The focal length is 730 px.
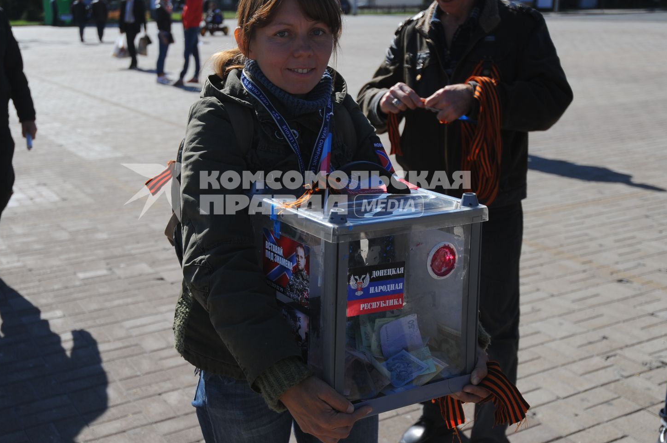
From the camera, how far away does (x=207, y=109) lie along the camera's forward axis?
1656 millimetres

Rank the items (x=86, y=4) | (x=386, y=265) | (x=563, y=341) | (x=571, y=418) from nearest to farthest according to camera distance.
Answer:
1. (x=386, y=265)
2. (x=571, y=418)
3. (x=563, y=341)
4. (x=86, y=4)

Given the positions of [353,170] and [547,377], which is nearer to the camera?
[353,170]

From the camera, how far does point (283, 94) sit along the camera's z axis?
1732 mm

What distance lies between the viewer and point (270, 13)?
1671 mm

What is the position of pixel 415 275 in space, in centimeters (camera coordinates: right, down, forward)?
(18, 12, 162)

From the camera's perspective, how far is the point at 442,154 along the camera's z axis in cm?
304

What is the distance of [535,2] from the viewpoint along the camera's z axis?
6180 cm

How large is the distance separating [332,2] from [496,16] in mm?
1334

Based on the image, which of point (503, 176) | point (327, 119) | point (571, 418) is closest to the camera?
point (327, 119)

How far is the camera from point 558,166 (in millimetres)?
8547

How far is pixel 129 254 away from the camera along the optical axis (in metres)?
5.51

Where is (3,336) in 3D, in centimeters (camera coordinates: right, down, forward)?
(-190, 67, 413)

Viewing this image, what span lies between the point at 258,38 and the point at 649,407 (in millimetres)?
2884

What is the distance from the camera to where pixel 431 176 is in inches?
119

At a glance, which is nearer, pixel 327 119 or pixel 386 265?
pixel 386 265

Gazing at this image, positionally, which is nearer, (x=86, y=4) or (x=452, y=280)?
(x=452, y=280)

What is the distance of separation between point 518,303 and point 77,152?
7.10 metres

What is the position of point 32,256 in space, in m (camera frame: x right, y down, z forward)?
(-2.26, 0.27, 5.40)

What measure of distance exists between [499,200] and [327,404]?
1669 millimetres

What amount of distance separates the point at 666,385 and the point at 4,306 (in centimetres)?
384

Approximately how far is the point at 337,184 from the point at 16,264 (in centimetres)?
432

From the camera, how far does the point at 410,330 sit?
1603 millimetres
